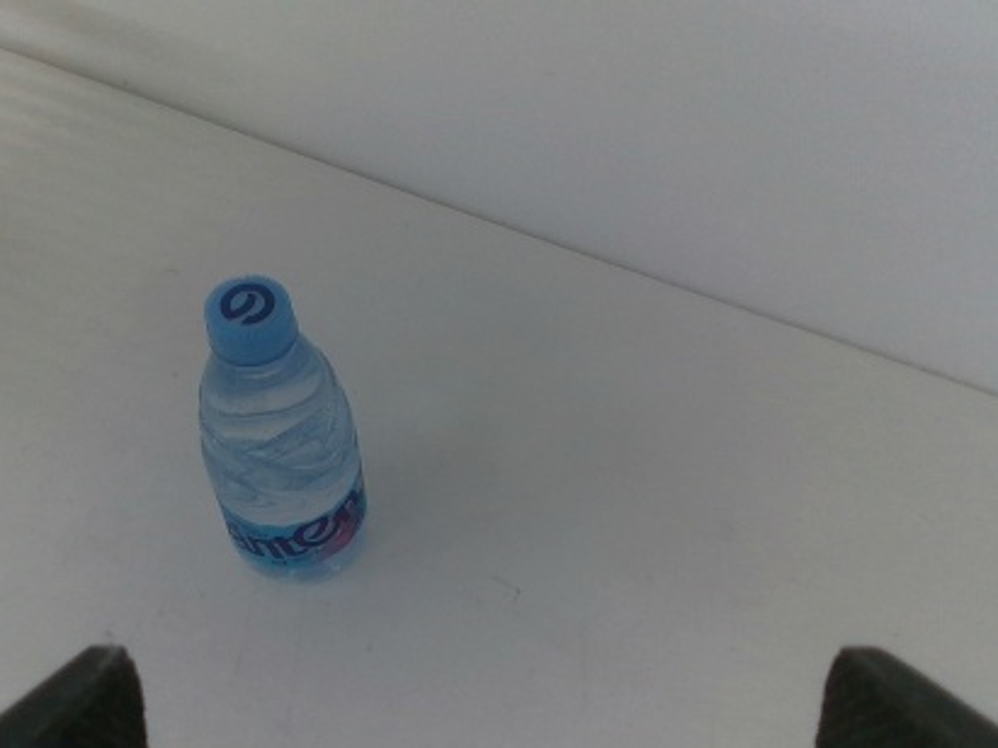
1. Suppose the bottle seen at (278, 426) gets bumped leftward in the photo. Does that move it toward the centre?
No.
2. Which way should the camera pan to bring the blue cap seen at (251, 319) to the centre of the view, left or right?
Left.
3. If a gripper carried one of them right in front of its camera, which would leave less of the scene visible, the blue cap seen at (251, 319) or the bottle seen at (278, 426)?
The bottle.
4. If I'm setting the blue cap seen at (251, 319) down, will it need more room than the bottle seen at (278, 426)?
No.
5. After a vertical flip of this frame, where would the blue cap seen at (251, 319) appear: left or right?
Left.
